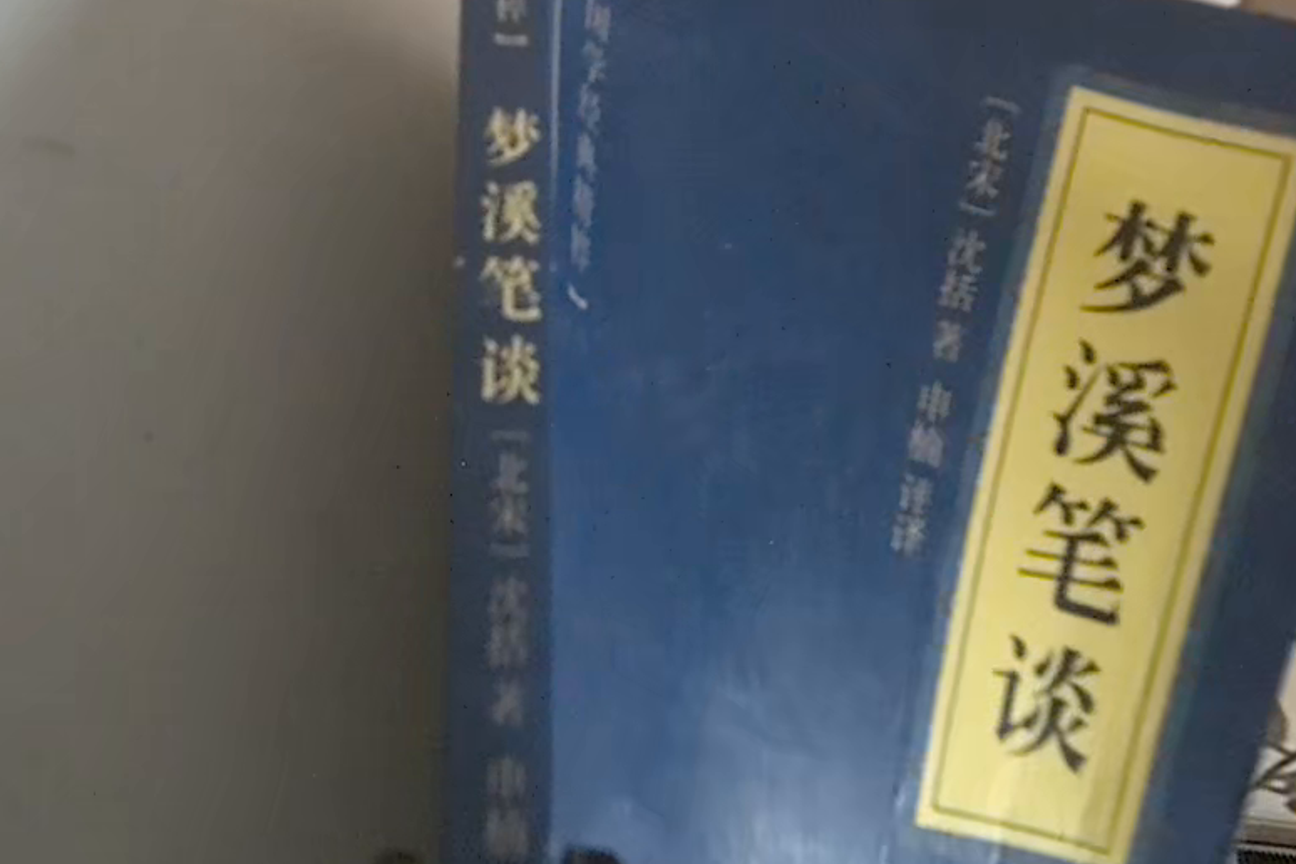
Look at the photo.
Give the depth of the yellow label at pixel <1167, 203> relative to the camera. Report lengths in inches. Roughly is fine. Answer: About 6 inches
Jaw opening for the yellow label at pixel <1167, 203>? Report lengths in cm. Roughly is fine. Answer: About 3 centimetres
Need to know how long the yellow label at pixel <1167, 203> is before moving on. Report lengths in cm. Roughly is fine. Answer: About 9 centimetres
